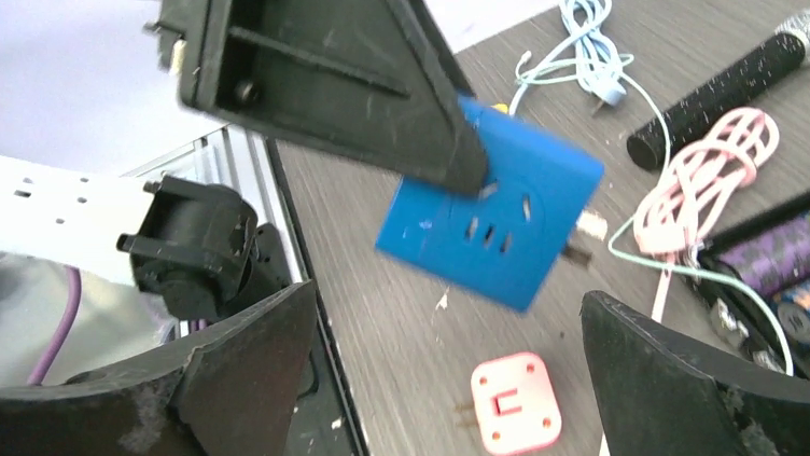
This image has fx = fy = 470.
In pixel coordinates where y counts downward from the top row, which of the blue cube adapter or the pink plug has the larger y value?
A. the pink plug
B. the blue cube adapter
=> A. the pink plug
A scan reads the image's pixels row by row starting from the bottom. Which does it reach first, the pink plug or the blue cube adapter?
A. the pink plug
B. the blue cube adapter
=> A. the pink plug
